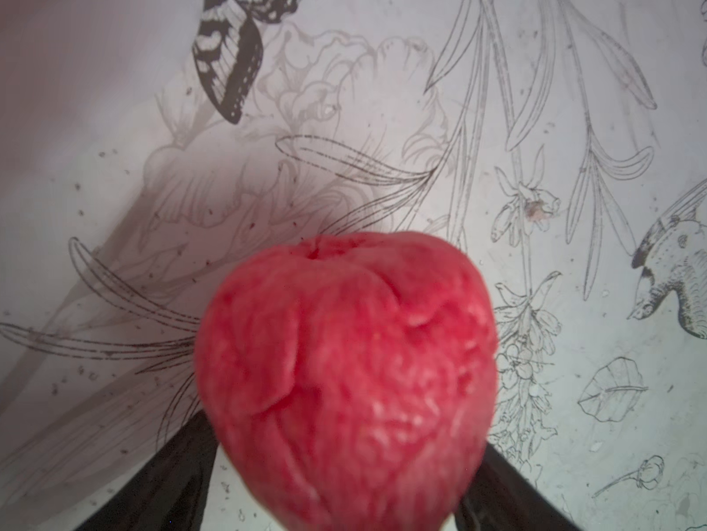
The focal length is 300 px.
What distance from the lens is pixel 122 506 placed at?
58 millimetres

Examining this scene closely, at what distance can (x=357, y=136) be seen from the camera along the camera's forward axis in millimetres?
112

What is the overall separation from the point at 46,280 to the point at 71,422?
0.141 feet

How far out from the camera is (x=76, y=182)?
84mm

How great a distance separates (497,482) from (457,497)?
1.2cm

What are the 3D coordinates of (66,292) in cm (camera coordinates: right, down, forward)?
(-8.9, 0.8, 8.5)

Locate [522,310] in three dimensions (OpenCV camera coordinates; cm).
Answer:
(7.8, 2.0, 14.5)

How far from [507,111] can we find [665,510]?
23.5cm

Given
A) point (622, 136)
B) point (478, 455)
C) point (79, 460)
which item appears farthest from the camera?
point (622, 136)

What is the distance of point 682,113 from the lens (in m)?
0.170

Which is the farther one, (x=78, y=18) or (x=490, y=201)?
(x=490, y=201)

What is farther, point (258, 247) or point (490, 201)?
point (490, 201)

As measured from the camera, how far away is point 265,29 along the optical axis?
3.87 inches

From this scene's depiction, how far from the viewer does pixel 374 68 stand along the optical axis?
0.112 m

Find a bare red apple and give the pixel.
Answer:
[345,367]

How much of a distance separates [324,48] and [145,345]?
114 millimetres

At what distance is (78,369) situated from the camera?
0.287 ft

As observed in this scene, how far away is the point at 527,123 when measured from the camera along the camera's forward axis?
13.8 centimetres
